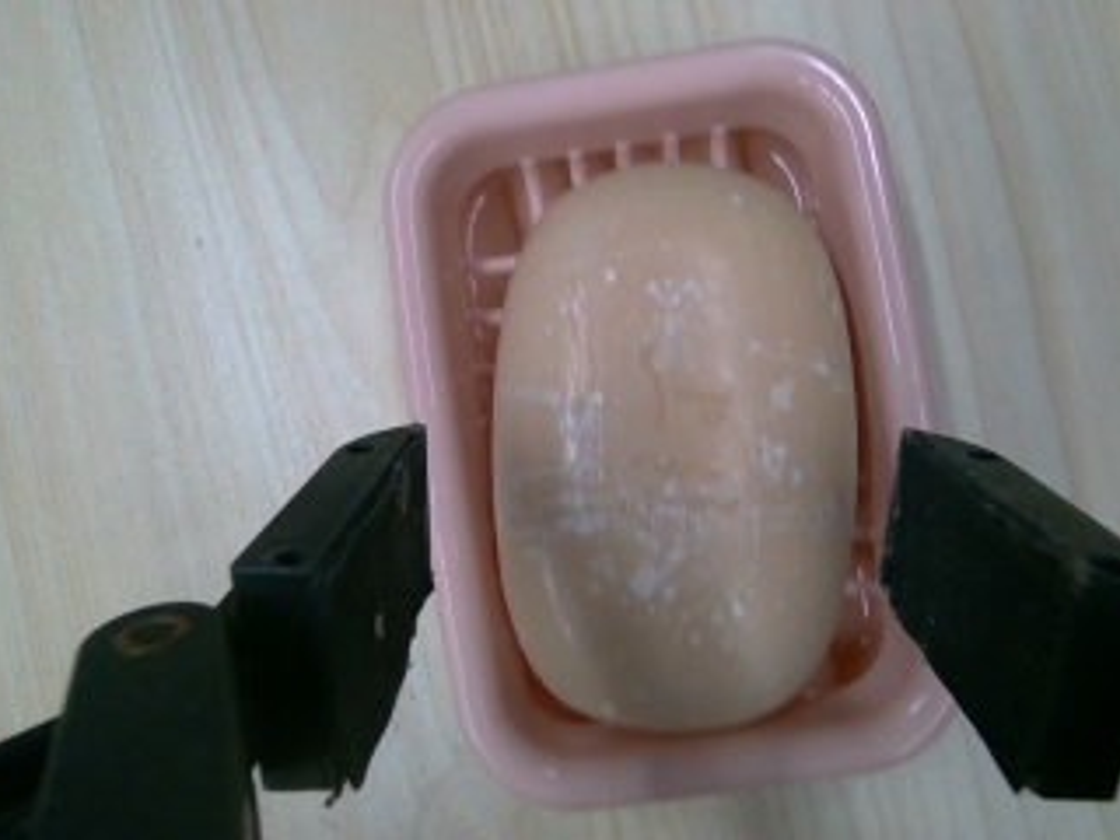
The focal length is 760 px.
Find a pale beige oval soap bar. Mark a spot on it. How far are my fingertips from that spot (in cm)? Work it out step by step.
Where the fingertips would meet: at (643, 463), depth ~ 11.2 cm
Pale beige oval soap bar: at (673, 425), depth ~ 11.3 cm
Forward = object depth - fingertip depth = 11.3 - 11.2 = 0.1 cm
Right of the fingertips ~ 0.5 cm
Down from the fingertips ~ -0.6 cm
Distance = sqrt(forward**2 + right**2 + down**2) = sqrt(0.1**2 + 0.5**2 + (-0.6)**2) = 0.8 cm
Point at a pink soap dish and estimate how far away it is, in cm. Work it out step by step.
Pixel: (757, 110)
Edges: (621, 69), (725, 790)
Span in the image = sqrt((725 - 621)**2 + (790 - 69)**2) = 728 px
Actual span ~ 12.0 cm
Distance = focal length * actual span / span in the image = 760 * 12.0 / 728 = 12.5 cm
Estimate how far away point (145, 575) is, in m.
0.16
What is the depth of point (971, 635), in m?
0.08
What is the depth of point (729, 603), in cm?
11.3
